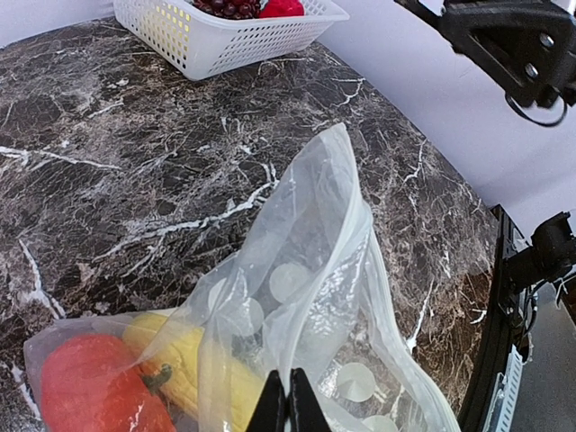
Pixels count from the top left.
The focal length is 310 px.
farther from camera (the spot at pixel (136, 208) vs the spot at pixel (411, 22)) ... the spot at pixel (411, 22)
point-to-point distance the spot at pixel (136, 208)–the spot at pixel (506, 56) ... 27.6 cm
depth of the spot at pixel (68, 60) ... 27.5 cm
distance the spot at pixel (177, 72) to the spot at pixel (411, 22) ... 47.1 cm
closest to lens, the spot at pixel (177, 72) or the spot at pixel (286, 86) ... the spot at pixel (177, 72)
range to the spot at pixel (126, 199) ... 23.2 cm
